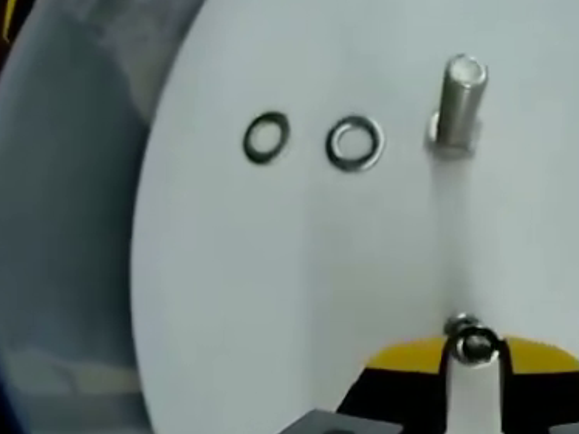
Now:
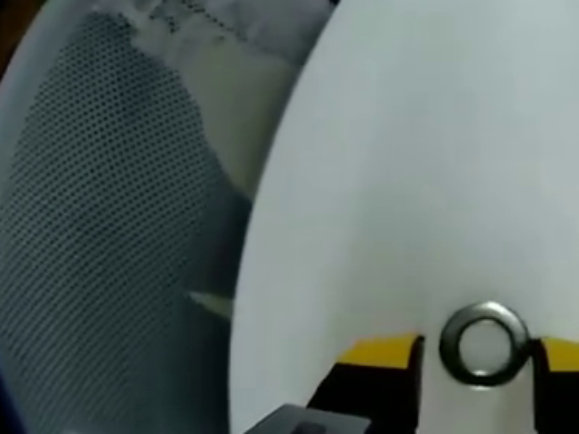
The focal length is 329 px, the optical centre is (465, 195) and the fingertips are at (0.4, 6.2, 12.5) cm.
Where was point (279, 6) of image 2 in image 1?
[183, 2]
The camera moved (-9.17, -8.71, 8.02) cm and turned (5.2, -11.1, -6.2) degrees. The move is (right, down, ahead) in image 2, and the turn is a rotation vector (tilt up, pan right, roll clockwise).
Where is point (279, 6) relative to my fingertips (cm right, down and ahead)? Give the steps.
In image 1: (183, 2)
Lens distortion: too large to triangulate
Estimated depth ≈ 16.2 cm
Right of the camera ≈ -12.0 cm
Down from the camera ≈ -12.2 cm
From the fingertips = (right, down, depth) − fingertips = (-12.0, -12.2, 16.2) − (0.4, 6.2, 12.5) = (-12.4, -18.4, 3.7) cm
Between the fingers? no
